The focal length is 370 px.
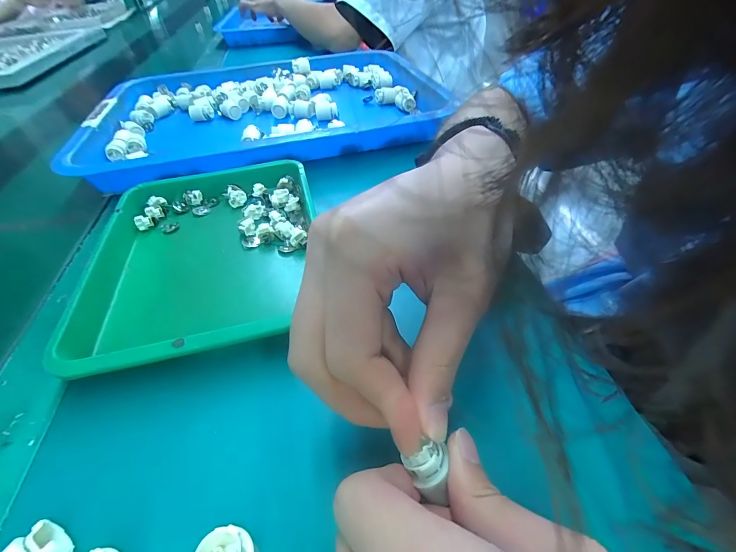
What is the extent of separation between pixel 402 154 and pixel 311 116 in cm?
14.2

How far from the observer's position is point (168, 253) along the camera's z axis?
0.306 meters

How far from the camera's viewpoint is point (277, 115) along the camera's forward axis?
1.585 feet

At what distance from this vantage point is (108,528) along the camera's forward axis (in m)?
0.174

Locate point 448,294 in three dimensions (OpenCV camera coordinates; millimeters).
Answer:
(33, 8, 152)

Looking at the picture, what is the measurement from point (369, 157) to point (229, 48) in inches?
24.66

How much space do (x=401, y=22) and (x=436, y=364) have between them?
822 mm

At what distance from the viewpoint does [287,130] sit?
421 mm

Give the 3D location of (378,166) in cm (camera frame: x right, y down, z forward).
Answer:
(1.2, -13.2, 44.5)

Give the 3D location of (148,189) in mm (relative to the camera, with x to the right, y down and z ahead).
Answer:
(-200, -79, 336)

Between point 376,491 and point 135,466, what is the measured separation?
14.3 cm

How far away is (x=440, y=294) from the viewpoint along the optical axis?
152mm

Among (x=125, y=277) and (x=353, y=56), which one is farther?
(x=353, y=56)

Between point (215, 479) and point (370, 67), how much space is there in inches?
23.11

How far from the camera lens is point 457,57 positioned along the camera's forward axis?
35.31 inches

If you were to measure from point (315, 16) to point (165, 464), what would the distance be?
80.6cm

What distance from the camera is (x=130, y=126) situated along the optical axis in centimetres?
45.2

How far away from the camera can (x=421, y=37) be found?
0.816 metres

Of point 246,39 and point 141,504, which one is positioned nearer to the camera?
point 141,504

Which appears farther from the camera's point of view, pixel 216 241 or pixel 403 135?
pixel 403 135

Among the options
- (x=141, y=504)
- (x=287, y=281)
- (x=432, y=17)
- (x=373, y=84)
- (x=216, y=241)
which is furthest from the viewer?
(x=432, y=17)

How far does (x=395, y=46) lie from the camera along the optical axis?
2.546ft

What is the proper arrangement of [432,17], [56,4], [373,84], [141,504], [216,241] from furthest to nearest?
[56,4] > [432,17] > [373,84] > [216,241] > [141,504]
